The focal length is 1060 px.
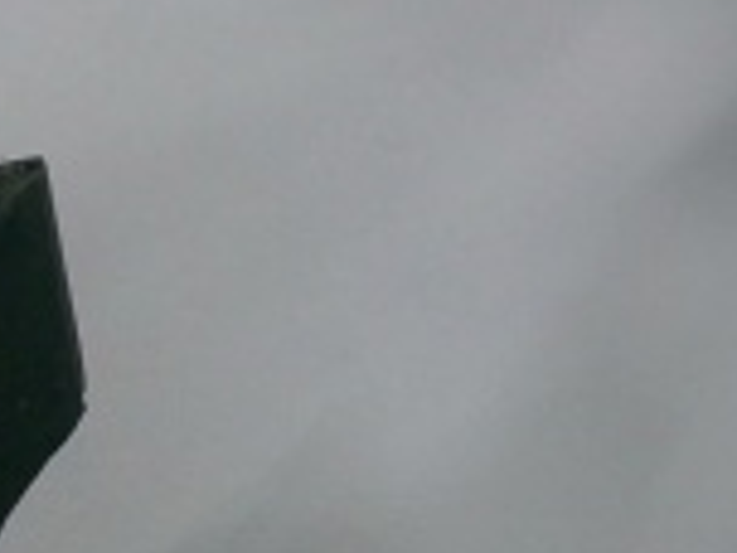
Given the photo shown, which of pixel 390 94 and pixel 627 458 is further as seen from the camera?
pixel 390 94

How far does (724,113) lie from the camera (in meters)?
0.193

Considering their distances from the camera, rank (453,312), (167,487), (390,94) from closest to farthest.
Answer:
(167,487) < (453,312) < (390,94)

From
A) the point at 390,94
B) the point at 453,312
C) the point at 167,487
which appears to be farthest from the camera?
the point at 390,94

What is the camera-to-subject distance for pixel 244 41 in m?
0.188

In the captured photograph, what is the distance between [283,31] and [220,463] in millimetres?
84

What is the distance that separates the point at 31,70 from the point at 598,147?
96mm

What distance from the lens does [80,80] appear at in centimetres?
17.7

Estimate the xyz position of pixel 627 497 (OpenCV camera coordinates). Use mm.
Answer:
(36, 31, 144)

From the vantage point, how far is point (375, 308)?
15.8 cm

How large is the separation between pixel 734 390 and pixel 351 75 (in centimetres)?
8.4

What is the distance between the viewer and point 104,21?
7.33 inches

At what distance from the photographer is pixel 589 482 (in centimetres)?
14.5

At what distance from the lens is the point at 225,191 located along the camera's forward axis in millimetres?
168

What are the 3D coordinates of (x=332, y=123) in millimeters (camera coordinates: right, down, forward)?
(-6, -26, 179)

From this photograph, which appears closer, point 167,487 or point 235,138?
point 167,487

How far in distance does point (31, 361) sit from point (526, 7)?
5.56 inches

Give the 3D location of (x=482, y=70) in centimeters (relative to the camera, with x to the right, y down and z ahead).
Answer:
(2.1, -3.8, 19.1)

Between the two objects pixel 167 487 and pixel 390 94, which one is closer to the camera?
pixel 167 487

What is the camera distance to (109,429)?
5.60 inches

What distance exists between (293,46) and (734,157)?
82mm

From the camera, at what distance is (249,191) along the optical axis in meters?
0.168

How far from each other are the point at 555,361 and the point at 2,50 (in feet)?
0.339
